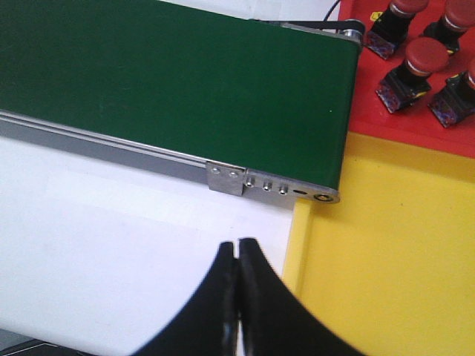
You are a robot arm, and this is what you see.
- Approach-axis distance from fingertips to the metal bracket at [225, 178], please. Give it in cm. Tell me briefly.
- About 19.8 centimetres, forward only.
- How much do the fingers need to go left or right to get in line with the yellow tray at [380, 262]? Give it in cm. Tell me briefly.
- 12.9 centimetres right or so.
- How far vertically does the red button at [426, 53] sit from the gripper's forward line, in the gripper's own frame? Give it in cm. Tell me briefly.
- Looks like 5.2 centimetres up.
- How far must the jaws travel forward to reach the level of the red button at [426, 53]? Give it in cm. Tell me briefly.
- 25.1 centimetres forward.
- Does the metal bracket at [225, 178] lie on the left-hand or right-hand side of the gripper? Tell me briefly.
- The metal bracket at [225, 178]? left.
- am i left of the red button at [426, 53]
True or false?
- true
- How far should the end effector advance along its axis to be level with the red tray at [414, 125]? Give it in cm. Tell me briefly.
- 28.7 centimetres more.
